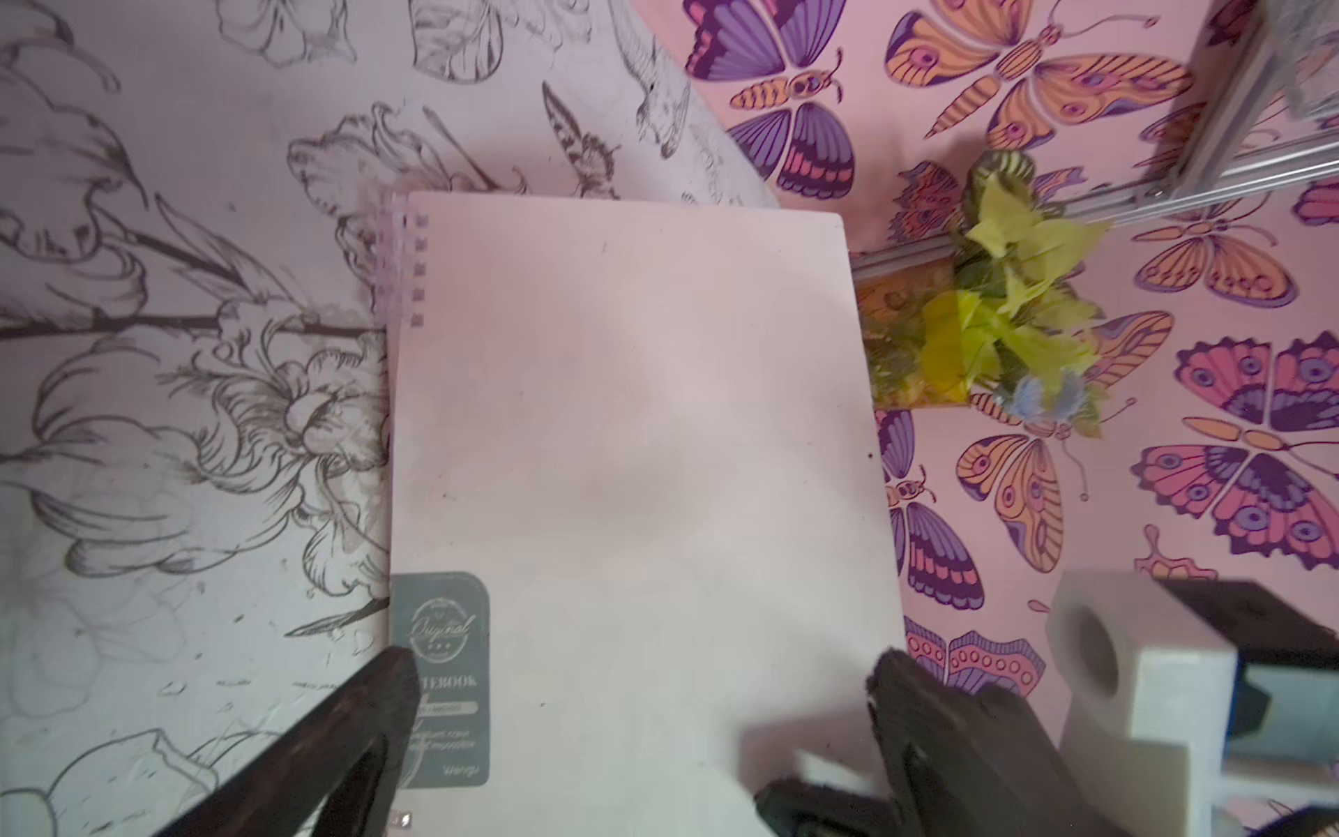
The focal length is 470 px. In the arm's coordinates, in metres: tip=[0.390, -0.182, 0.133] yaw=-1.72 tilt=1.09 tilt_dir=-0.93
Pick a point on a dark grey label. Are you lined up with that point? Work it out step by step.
Dark grey label: pixel (439, 602)
Where the gripper would land if lowered straight down: (371, 609)
Offset right in the picture ≈ 0.014 m
Offset up in the picture ≈ 0.002 m
Picture right, in the arm's axes = (cos(yaw), sin(yaw)) = (cos(-1.72), sin(-1.72)) = (-0.149, -0.989)
Picture up, in the arm's axes = (-sin(yaw), cos(yaw)) = (0.989, -0.149)
Move = offset right × picture right + offset up × picture up = 0.014 × (-0.149, -0.989) + 0.002 × (0.989, -0.149) = (0.000, -0.014) m
Goal = tip + move = (0.390, -0.182) + (0.000, -0.014) = (0.390, -0.196) m
Length of the move = √(0.000² + (-0.014)²) = 0.014 m
Lined up (within 0.02 m)? 0.014 < 0.02, so yes
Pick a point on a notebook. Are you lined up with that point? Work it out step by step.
Notebook: pixel (648, 608)
Where the gripper would land if lowered straight down: (371, 609)
Offset right in the picture ≈ 0.064 m
Offset up in the picture ≈ -0.001 m
Picture right, in the arm's axes = (cos(yaw), sin(yaw)) = (cos(-1.72), sin(-1.72)) = (-0.149, -0.989)
Picture up, in the arm's axes = (-sin(yaw), cos(yaw)) = (0.989, -0.149)
Move = offset right × picture right + offset up × picture up = 0.064 × (-0.149, -0.989) + (-0.001) × (0.989, -0.149) = (-0.011, -0.063) m
Goal = tip + move = (0.390, -0.182) + (-0.011, -0.063) = (0.379, -0.245) m
Length of the move = √((-0.011)² + (-0.063)²) = 0.064 m
Lined up (within 0.02 m)? 0.064 ≥ 0.02, so no
